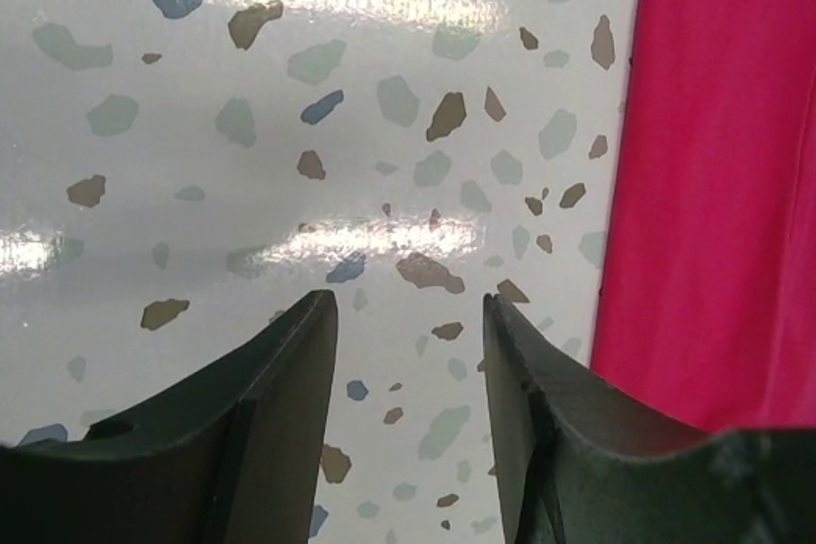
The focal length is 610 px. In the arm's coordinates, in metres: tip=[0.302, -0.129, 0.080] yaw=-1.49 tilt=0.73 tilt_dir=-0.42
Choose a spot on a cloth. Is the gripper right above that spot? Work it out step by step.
Cloth: at (780, 99)
Where the gripper would land: (332, 230)
Error right in the image ~ 0.216 m
Error up in the image ~ 0.044 m
Image right, in the arm's axes = (cos(yaw), sin(yaw)) = (cos(-1.49), sin(-1.49)) = (0.081, -0.997)
Image up, in the arm's axes = (-sin(yaw), cos(yaw)) = (0.997, 0.081)
Move = error right * image right + error up * image up = 0.216 * (0.081, -0.997) + 0.044 * (0.997, 0.081) = (0.061, -0.212) m
New position = tip + move = (0.302, -0.129) + (0.061, -0.212) = (0.363, -0.341) m
Length of the move = sqrt(0.061**2 + (-0.212)**2) = 0.221 m
Lined up (within 0.02 m)? 0.221 >= 0.02, so no
